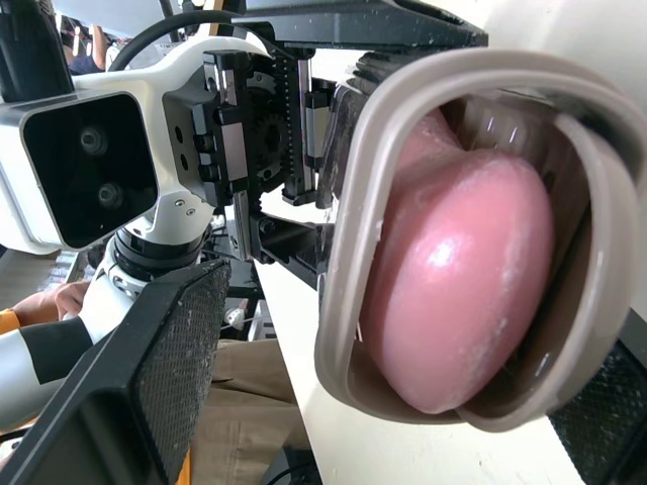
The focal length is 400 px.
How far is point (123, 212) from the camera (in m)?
0.125
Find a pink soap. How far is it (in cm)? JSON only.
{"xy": [455, 282], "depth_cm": 5.3}
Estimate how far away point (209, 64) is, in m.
0.125
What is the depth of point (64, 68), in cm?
11.7
